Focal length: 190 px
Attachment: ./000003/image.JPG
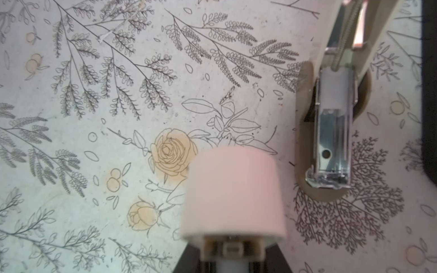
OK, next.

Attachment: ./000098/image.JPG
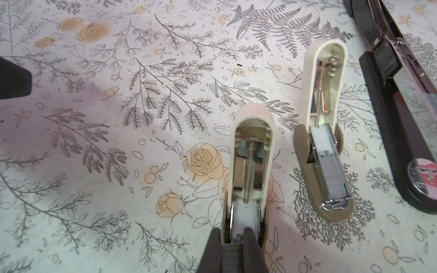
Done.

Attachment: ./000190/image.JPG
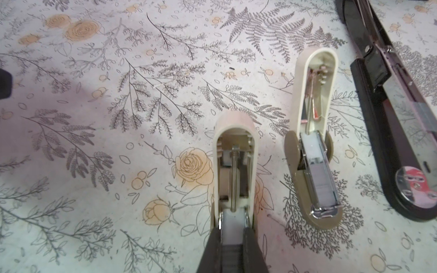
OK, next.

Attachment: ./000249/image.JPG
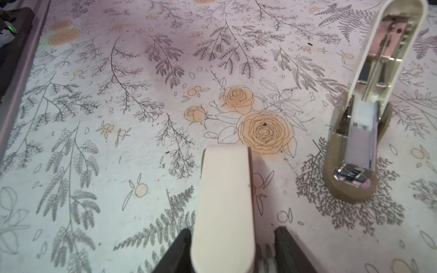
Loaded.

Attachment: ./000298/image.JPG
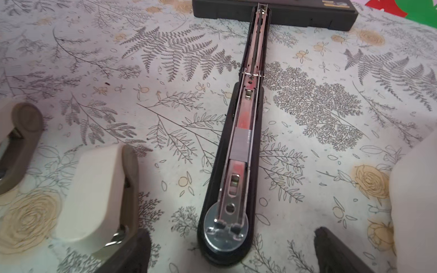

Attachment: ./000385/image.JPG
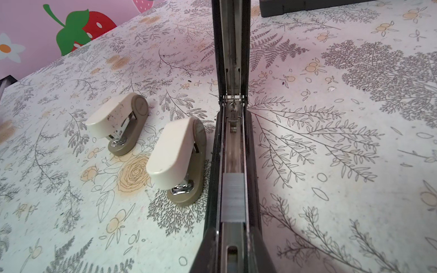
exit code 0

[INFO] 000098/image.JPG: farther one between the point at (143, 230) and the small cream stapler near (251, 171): point at (143, 230)
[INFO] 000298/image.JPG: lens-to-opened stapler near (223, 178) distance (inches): 4.5
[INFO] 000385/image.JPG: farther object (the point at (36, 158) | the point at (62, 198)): point at (36, 158)
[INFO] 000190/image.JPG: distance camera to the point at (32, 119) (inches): 7.1
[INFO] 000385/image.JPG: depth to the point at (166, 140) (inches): 5.6
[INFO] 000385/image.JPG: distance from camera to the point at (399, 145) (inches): 4.7
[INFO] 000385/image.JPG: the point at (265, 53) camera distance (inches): 9.4
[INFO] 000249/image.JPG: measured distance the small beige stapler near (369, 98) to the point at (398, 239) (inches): 3.0
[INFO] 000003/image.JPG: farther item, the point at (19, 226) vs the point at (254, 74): point at (19, 226)
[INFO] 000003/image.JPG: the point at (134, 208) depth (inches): 4.7
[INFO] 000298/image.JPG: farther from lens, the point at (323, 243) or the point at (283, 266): point at (283, 266)
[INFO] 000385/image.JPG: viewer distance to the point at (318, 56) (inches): 7.9
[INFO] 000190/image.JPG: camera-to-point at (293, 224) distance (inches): 5.1
